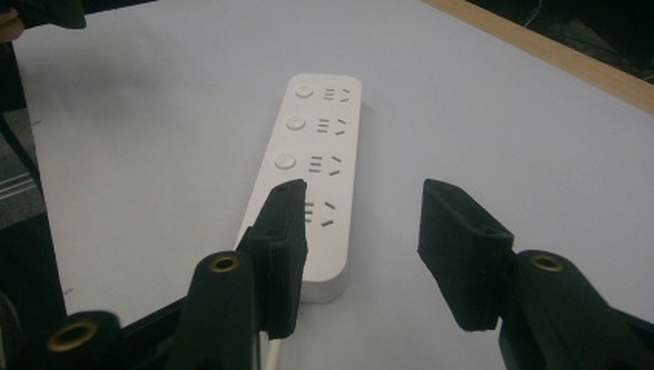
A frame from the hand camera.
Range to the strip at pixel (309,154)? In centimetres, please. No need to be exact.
25 cm
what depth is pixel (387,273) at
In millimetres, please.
224 mm
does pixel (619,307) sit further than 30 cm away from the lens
nope
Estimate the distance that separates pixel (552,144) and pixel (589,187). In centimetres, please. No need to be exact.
5 cm
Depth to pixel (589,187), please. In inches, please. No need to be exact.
11 in
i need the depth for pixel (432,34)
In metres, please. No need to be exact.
0.44 m
